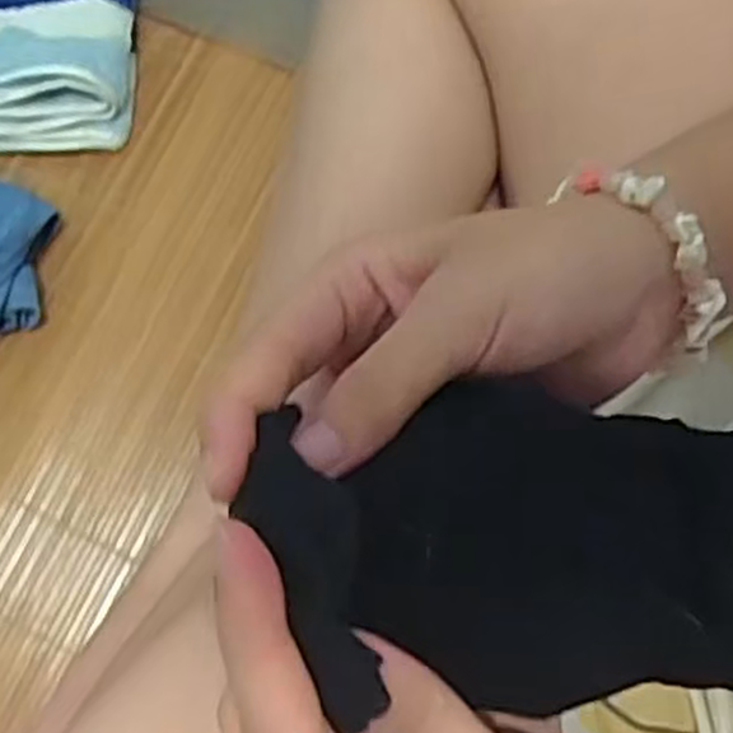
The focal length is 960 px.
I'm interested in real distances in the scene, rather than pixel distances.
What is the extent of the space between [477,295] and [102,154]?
1.205ft

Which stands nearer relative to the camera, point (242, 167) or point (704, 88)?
point (704, 88)

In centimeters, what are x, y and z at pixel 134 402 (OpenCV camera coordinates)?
(-12.5, 1.9, 51.1)

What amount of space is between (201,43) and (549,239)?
37.0 cm

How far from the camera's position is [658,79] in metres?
0.459

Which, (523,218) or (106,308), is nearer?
(523,218)

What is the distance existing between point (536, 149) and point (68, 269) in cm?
25.6

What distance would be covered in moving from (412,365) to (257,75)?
0.372 meters

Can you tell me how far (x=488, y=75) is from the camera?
0.449 meters

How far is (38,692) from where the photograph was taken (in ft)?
1.531

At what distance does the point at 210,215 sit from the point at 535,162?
18.3 centimetres

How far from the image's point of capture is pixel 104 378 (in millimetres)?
511

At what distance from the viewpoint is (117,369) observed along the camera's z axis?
513mm

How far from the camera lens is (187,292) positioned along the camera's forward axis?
531 mm

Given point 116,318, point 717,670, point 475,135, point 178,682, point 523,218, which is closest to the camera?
point 717,670

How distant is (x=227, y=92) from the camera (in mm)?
550

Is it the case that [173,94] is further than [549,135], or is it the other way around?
[173,94]

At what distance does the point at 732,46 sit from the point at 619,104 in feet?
0.182

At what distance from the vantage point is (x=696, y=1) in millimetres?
446

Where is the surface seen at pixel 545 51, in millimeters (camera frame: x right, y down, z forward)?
(81, -144, 446)

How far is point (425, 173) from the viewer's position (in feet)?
1.549

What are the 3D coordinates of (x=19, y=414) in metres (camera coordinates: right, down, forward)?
(-0.182, 0.025, 0.494)

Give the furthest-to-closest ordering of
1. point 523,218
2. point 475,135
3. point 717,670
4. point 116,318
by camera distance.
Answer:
point 116,318 → point 475,135 → point 523,218 → point 717,670
